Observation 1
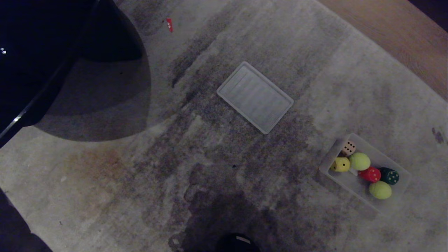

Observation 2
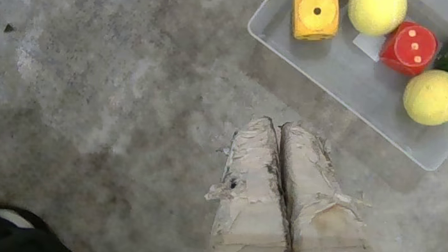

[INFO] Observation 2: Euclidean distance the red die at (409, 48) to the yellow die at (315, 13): 11.4 cm
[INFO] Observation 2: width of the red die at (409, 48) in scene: 5.7 cm
